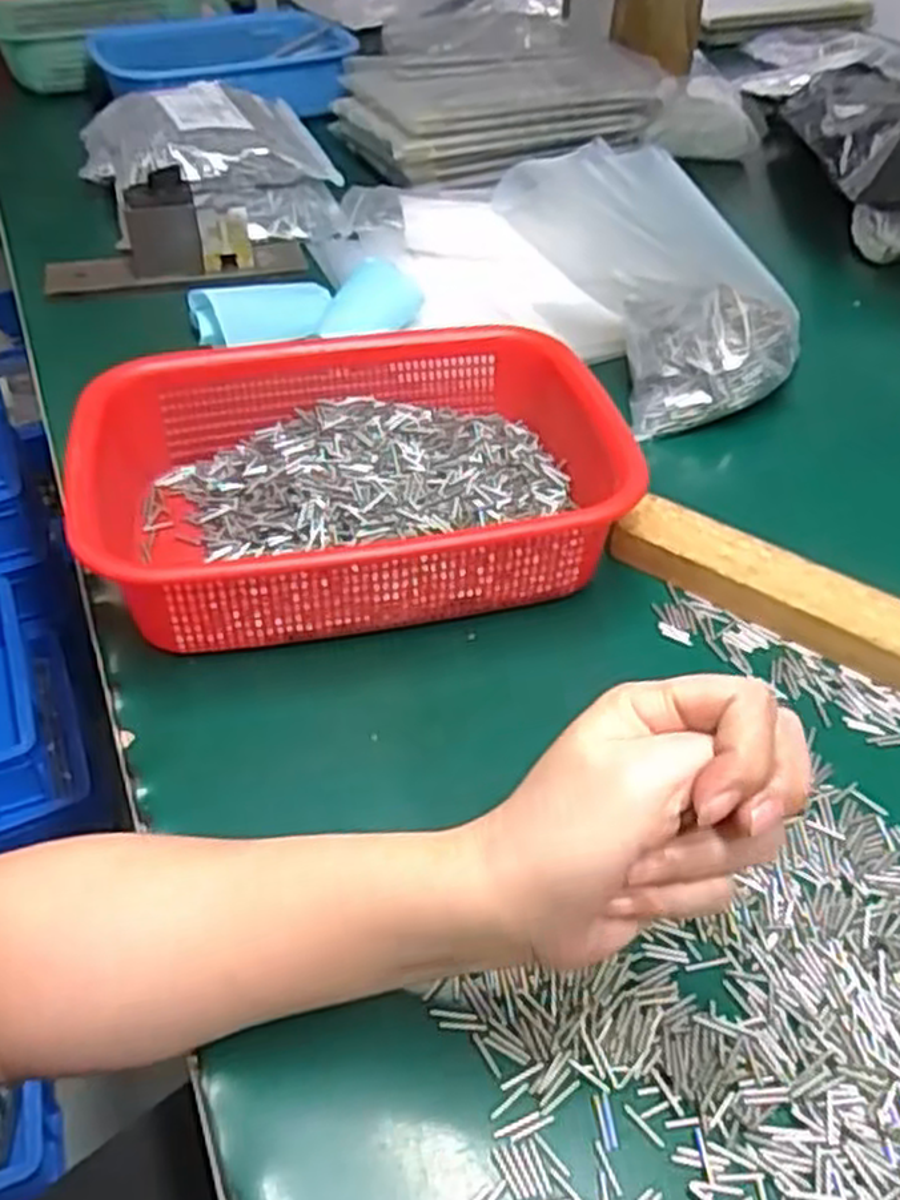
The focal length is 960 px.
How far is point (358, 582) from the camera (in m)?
0.507
